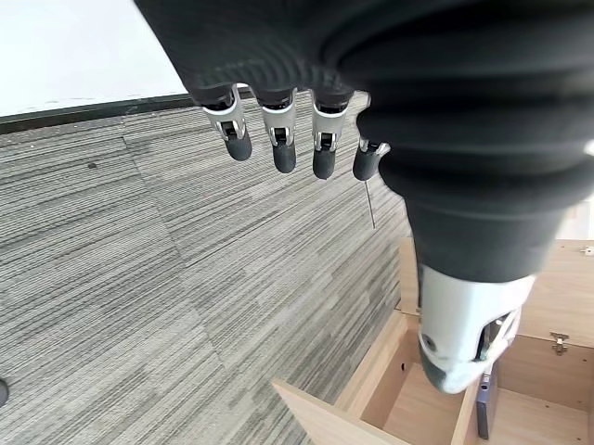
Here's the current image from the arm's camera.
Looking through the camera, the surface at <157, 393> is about 618 mm away.
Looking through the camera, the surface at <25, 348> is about 465 mm away.
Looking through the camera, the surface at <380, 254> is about 1341 mm away.
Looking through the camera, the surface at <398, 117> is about 57 mm away.
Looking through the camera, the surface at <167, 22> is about 63 mm away.
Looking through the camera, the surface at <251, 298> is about 793 mm away.
